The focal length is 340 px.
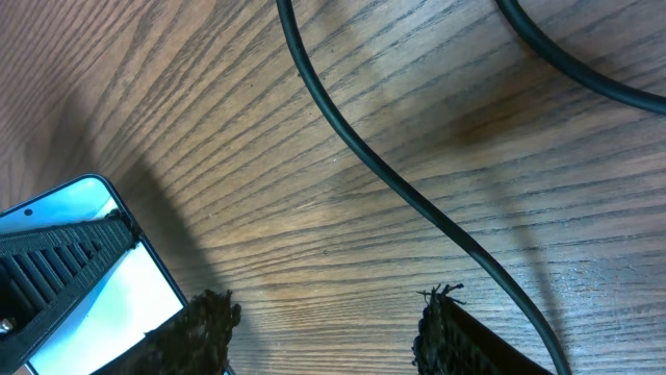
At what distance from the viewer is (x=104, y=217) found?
0.180 metres

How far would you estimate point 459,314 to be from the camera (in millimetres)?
77

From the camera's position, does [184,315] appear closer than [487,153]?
Yes

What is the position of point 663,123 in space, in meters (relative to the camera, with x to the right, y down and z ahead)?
(0.099, -0.019, 0.100)

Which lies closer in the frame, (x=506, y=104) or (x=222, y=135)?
(x=506, y=104)

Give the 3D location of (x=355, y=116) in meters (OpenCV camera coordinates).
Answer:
(0.011, -0.029, 0.140)

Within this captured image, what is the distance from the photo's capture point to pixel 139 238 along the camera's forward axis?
0.610 feet

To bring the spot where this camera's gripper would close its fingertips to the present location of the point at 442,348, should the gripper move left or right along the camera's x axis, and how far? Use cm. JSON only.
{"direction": "right", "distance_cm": 2.7}

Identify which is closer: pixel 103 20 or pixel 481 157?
pixel 481 157

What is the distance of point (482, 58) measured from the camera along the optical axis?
0.113 m

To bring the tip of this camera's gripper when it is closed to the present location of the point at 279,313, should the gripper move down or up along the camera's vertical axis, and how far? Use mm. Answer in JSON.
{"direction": "down", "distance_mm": 44}

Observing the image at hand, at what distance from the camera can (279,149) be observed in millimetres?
162

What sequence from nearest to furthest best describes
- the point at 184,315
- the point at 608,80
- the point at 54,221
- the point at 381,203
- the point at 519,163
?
1. the point at 184,315
2. the point at 608,80
3. the point at 519,163
4. the point at 381,203
5. the point at 54,221

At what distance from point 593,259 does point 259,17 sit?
16.0 cm

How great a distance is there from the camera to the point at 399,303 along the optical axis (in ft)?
0.548

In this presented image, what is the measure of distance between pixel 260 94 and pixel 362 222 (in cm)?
7.6

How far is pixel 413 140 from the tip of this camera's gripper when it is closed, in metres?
0.073

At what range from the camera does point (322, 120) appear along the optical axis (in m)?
0.147

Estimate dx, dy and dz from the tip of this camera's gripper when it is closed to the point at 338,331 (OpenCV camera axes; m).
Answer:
(0.005, 0.049, 0.098)

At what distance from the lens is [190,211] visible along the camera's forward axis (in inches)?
8.20

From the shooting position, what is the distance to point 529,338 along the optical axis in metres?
0.144

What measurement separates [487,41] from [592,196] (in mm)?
64

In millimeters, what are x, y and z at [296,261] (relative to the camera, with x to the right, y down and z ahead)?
(-19, 42, 186)

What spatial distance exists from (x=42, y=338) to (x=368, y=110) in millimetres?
183

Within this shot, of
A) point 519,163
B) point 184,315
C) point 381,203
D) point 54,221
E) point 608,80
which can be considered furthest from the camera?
point 54,221

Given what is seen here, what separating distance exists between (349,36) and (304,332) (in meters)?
0.167
